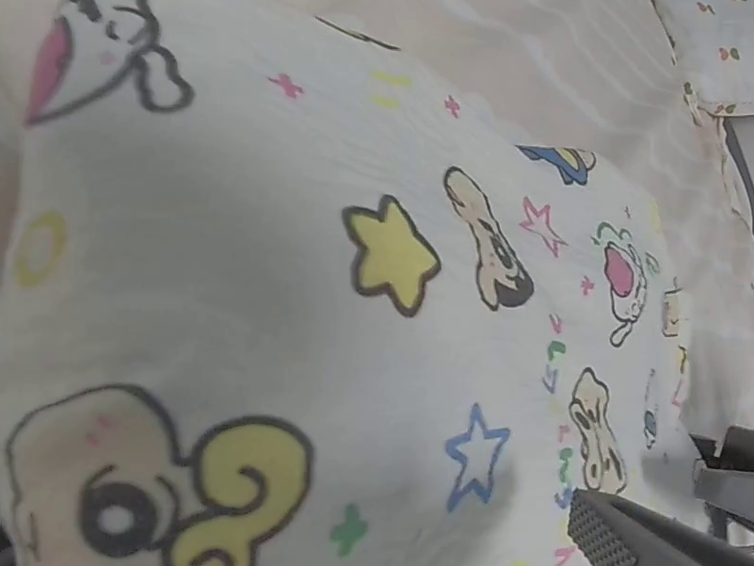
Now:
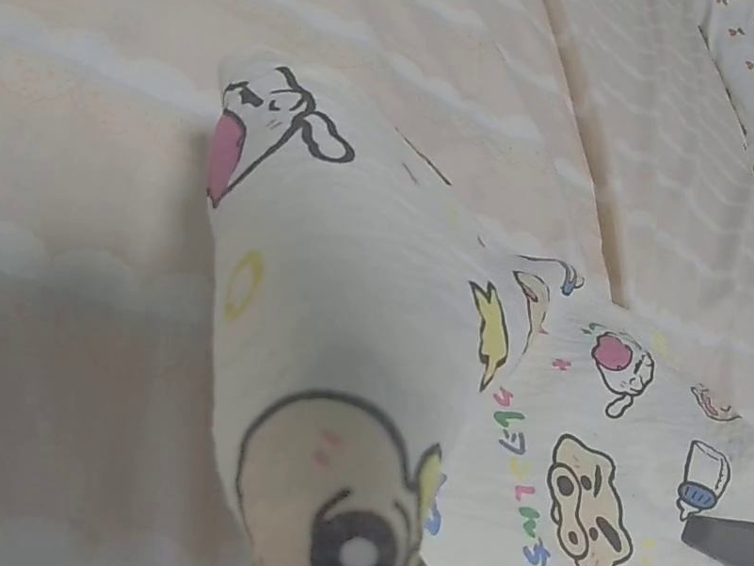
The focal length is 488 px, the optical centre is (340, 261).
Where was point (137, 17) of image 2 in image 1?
out of view
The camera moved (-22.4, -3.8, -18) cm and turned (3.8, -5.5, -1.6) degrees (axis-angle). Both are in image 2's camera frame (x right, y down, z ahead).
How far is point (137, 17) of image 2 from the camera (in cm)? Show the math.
In image 1: out of view, so can't triangulate
Depth ≈ 17.0 cm
